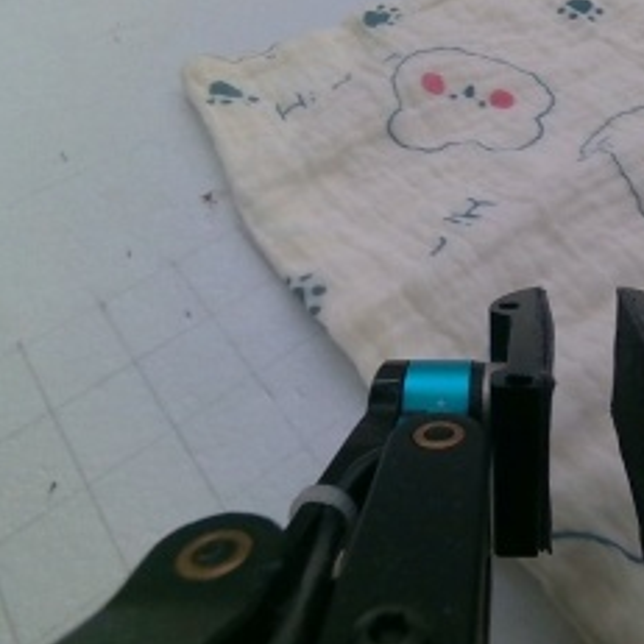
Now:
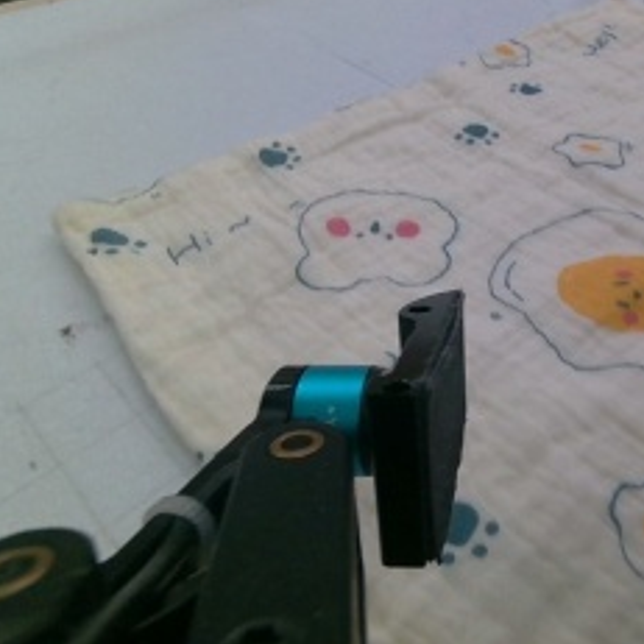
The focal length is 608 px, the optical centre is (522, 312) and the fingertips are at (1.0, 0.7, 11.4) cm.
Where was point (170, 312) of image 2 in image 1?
[269, 157]
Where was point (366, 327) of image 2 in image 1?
[451, 184]
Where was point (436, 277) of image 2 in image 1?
[526, 144]
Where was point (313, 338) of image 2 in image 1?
[399, 190]
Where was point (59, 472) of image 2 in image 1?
[212, 322]
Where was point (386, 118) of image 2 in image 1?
out of view
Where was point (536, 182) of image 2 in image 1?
[639, 62]
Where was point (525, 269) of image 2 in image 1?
[619, 143]
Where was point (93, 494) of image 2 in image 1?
[243, 343]
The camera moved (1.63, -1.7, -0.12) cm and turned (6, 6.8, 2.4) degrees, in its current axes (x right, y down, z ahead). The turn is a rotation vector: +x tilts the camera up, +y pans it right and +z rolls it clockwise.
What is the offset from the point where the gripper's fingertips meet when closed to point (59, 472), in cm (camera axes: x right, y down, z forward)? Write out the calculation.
In image 1: (212, 322)
Lens distortion: small
Corrected for the turn = (212, 322) rotated by (-6, -6.8, -2.4) degrees = (114, 405)
Parallax in y = 405 − 472 = -67 px
Pixels from centre = 405 − 312 = 93 px
Depth = (focal length × move down − pixels from centre × move ahead) ÷ parallax = (608 × (-1.7) − 93 × (-0.12)) ÷ (-67) = (-1033.6 − (-11.16)) ÷ (-67) = -1022.44 ÷ (-67) = 15.3 cm
Right of the camera ≈ -11.8 cm
Down from the camera ≈ 4.1 cm
From the fingertips = (right, down, depth) − fingertips = (-11.8, 4.1, 15.3) − (1.0, 0.7, 11.4) = (-12.8, 3.4, 3.9) cm
Between the fingers? no
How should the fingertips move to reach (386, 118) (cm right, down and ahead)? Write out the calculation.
In image 1: out of view, so can't triangulate
Depth ≈ 25.8 cm
Right of the camera = (x − centre x) × depth ÷ focal length = (386 − 522) × 25.8 ÷ 608 = -5.8 cm
Down from the camera = (y − centre y) × depth ÷ focal length = (118 − 312) × 25.8 ÷ 608 = -8.2 cm
From the fingertips = (right, down, depth) − fingertips = (-5.8, -8.2, 25.8) − (1.0, 0.7, 11.4) = (-6.8, -8.9, 14.4) cm
Between the fingers? no
